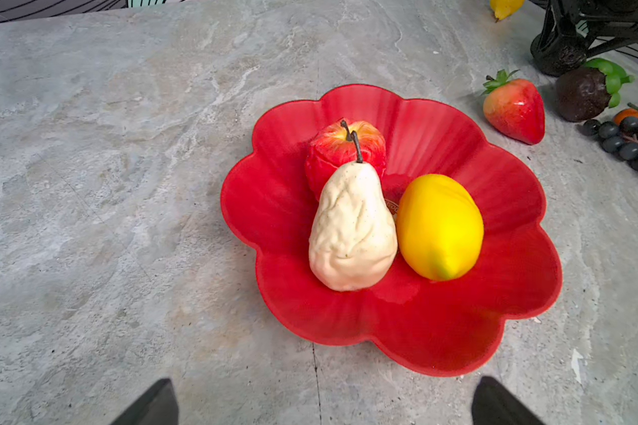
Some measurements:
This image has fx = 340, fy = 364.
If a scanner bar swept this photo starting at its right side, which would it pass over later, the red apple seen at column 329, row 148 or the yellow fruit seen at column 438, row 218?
The red apple

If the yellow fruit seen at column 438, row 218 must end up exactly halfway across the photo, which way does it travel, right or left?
Left

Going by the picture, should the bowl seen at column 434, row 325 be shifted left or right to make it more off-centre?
Right

